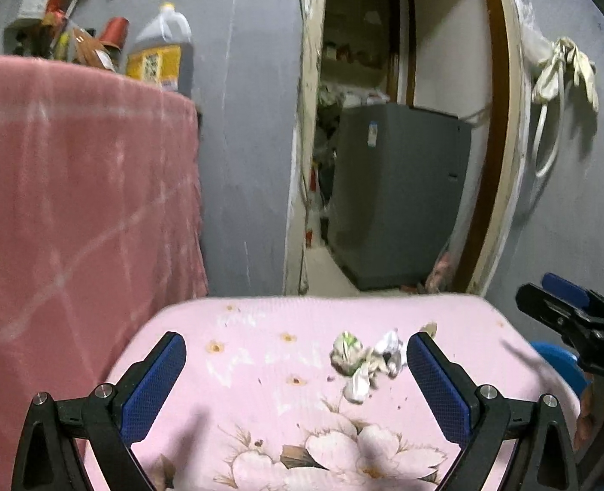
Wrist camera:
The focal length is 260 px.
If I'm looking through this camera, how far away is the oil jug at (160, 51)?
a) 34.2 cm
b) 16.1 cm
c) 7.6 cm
a
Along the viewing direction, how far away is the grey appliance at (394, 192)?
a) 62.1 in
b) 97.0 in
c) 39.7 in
c
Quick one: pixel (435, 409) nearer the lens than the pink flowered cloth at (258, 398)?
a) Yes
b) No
a
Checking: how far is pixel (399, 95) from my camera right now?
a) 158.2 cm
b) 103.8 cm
a
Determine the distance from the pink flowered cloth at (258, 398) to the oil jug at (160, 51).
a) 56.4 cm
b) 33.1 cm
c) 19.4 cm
a
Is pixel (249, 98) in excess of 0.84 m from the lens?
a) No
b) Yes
a
